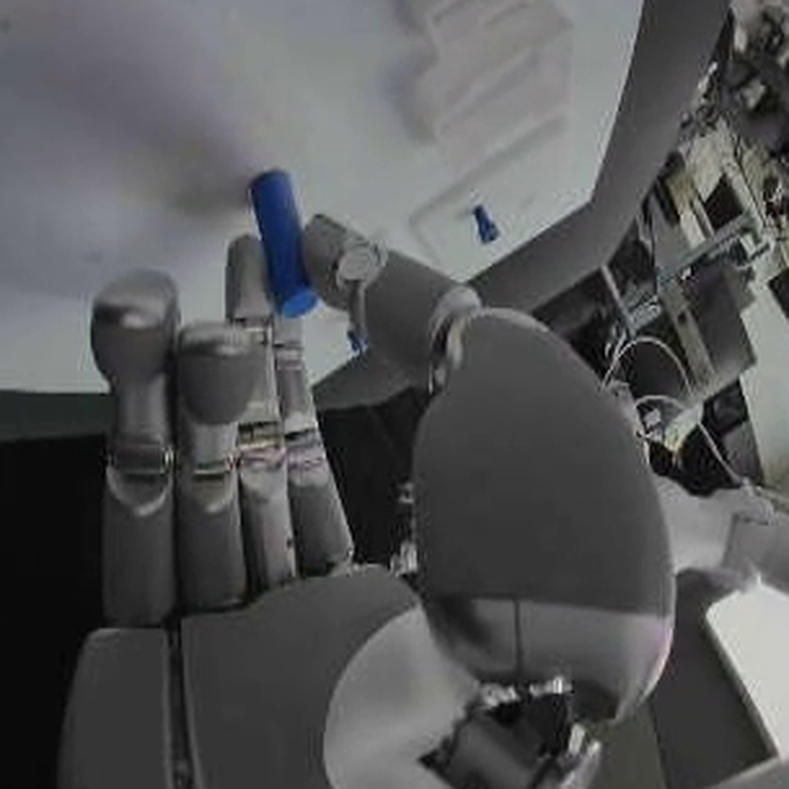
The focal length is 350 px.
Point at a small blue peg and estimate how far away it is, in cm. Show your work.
Location: (283, 239)
Edges: (267, 171), (300, 315)
Apparent size = sqrt((300 - 267)**2 + (315 - 171)**2) = 148 px
Physical size ~ 4.8 cm
Depth = focal length * physical size / apparent size = 350 * 4.8 / 148 = 11.4 cm
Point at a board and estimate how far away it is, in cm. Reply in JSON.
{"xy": [109, 89], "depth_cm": 7.6}
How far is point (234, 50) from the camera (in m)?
0.087
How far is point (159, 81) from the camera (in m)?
0.083
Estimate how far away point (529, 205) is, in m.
0.250
